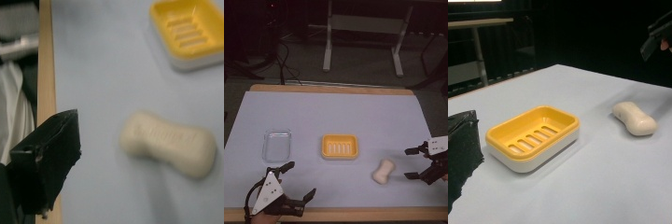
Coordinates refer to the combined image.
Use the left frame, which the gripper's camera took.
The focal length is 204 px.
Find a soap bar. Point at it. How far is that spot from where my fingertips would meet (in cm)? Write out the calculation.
Where the fingertips would meet: at (154, 123), depth ≈ 11.2 cm
Soap bar: at (168, 143), depth ≈ 18.7 cm
Ahead = object depth - fingertip depth = 18.7 - 11.2 = 7.5 cm
Right of the fingertips ≈ 1.8 cm
Down from the fingertips ≈ 2.2 cm
Distance = √(ahead² + right² + down²) = √(7.5² + 1.8² + 2.2²) = 8.0 cm
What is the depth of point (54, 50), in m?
0.32
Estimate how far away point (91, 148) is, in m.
0.22
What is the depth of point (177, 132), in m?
0.19
